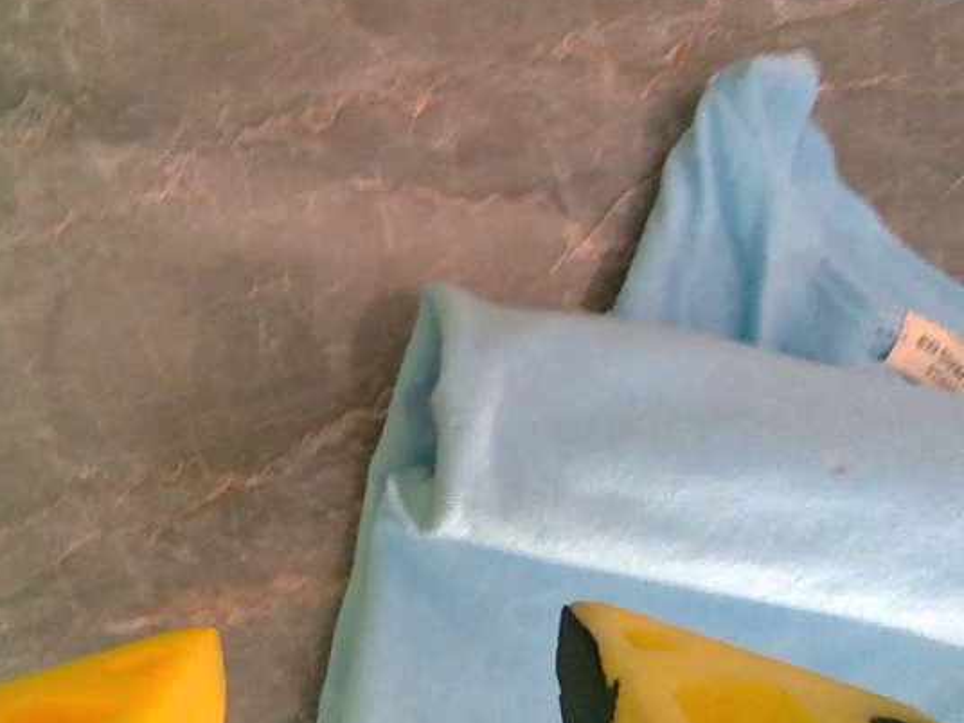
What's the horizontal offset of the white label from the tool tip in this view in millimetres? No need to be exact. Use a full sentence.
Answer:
Centering the tool tip on the white label calls for a sideways translation of 151mm right.
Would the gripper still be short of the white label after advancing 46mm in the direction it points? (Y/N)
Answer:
Y
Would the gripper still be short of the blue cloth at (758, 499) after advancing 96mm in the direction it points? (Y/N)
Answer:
N
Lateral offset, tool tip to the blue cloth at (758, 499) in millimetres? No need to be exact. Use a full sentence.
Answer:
With respect to the gripper tips, the lateral displacement of the blue cloth at (758, 499) is 71mm right.
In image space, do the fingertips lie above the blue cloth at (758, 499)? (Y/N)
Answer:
N.
